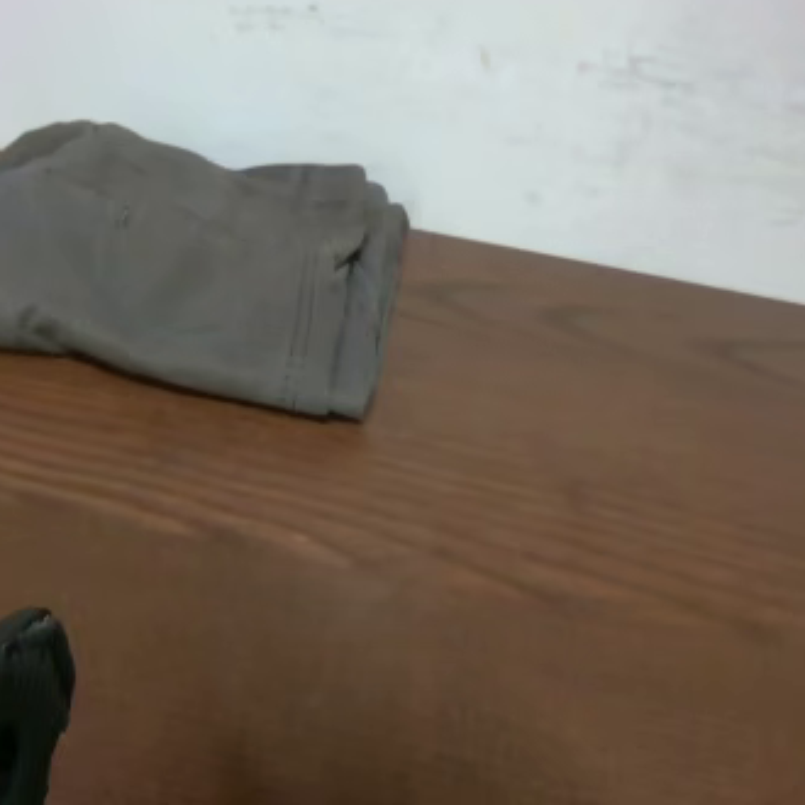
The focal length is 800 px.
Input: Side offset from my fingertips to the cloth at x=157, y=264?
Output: Roughly 15.9 centimetres to the left.
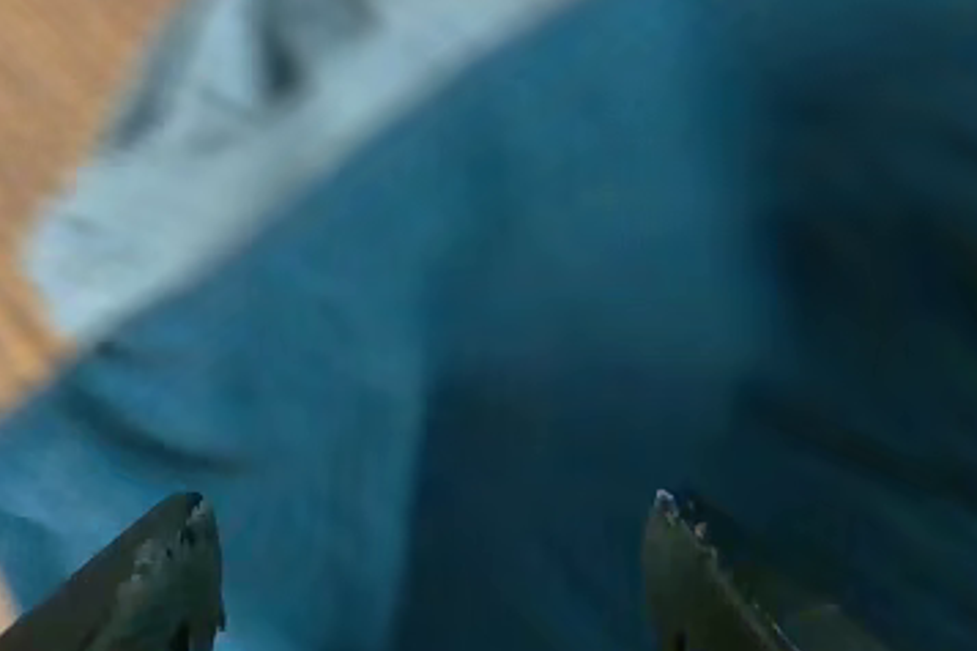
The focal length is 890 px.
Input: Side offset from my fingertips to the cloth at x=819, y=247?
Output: Roughly 7.7 centimetres to the right.
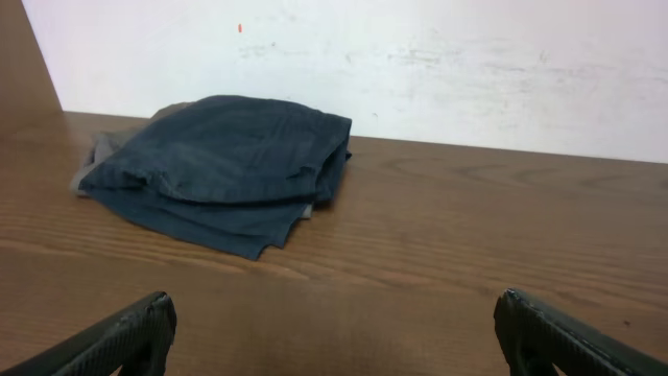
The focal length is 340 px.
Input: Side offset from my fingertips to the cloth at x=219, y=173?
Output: Roughly 12.7 centimetres to the left.
